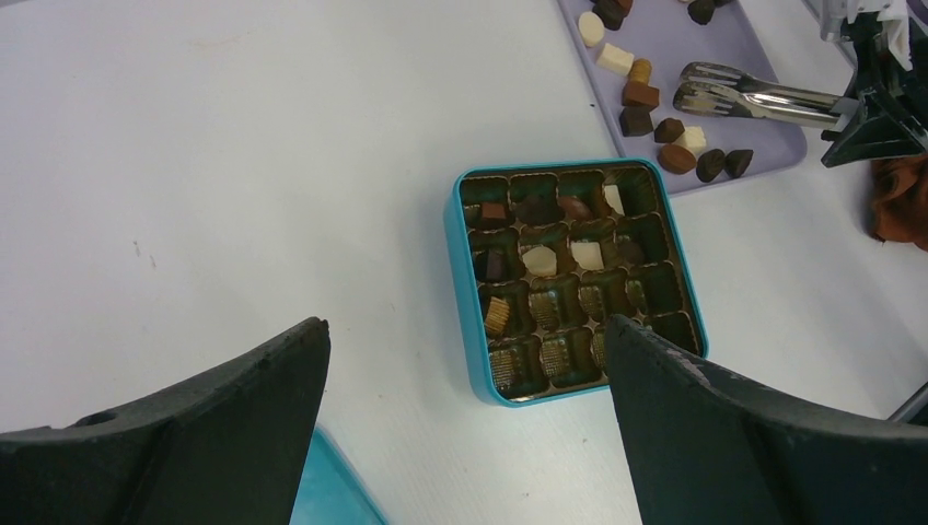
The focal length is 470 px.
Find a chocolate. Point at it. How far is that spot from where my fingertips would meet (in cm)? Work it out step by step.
Where the fingertips would meet: pixel (465, 323), depth ≈ 14.9 cm
Chocolate: pixel (710, 164), depth ≈ 46.7 cm
Ahead = object depth − fingertip depth = 46.7 − 14.9 = 31.8 cm
Right of the fingertips ≈ 24.0 cm
Down from the fingertips ≈ -11.7 cm
Distance = √(ahead² + right² + down²) = √(31.8² + 24.0² + (-11.7)²) = 41.5 cm
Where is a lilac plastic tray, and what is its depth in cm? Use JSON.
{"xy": [659, 35], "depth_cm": 51.6}
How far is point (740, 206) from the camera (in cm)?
48.2
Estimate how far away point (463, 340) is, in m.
0.388
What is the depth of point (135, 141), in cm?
37.6
